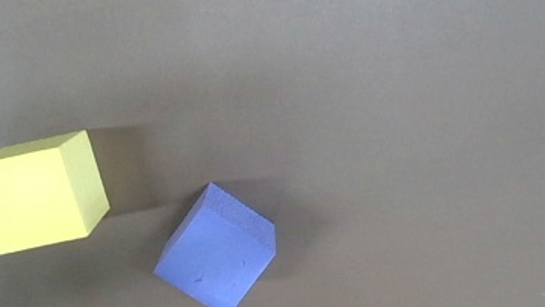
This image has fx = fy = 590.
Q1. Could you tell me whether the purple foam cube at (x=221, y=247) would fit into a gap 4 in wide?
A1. yes

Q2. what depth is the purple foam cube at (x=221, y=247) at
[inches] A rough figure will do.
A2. 16

